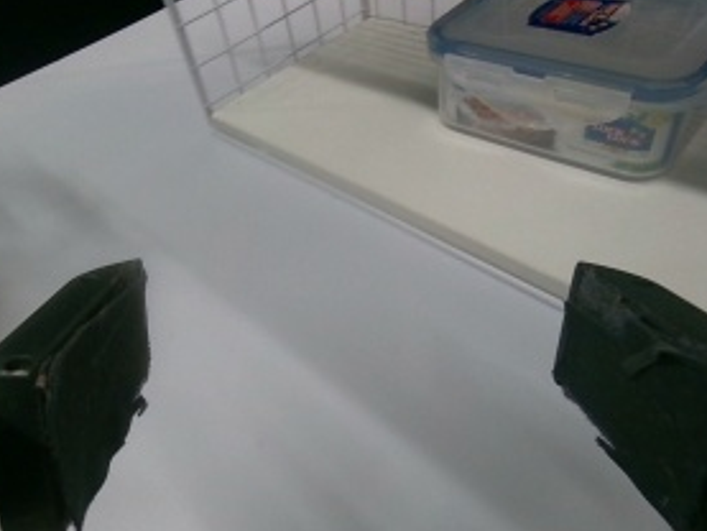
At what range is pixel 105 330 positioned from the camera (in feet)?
0.243

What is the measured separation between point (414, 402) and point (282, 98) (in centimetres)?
22.4

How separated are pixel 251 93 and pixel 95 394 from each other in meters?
0.322

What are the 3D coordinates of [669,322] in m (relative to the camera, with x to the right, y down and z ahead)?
(0.041, 0.008, 0.077)

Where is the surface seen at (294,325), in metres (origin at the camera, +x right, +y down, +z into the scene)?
(-0.026, 0.026, 0.241)

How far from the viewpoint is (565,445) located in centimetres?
19.3

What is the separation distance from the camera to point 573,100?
24.2cm

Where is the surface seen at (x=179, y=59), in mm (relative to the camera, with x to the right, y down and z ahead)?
(-144, -170, 447)

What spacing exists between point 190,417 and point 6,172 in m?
0.258

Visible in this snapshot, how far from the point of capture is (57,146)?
0.374m

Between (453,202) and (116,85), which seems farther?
(116,85)

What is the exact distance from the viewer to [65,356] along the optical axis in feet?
0.208

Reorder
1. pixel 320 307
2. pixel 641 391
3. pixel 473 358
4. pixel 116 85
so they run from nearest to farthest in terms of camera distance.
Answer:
pixel 641 391, pixel 473 358, pixel 320 307, pixel 116 85

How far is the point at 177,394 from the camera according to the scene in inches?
8.70

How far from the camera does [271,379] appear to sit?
0.222m

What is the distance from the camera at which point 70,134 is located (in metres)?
0.385

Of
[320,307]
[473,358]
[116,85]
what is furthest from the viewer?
[116,85]

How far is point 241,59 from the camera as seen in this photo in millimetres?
428

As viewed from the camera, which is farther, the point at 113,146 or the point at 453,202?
the point at 113,146

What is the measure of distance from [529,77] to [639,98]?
44 mm

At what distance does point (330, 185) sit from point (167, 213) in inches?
3.71

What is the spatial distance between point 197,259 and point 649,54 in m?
0.217

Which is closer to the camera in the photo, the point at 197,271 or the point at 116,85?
the point at 197,271
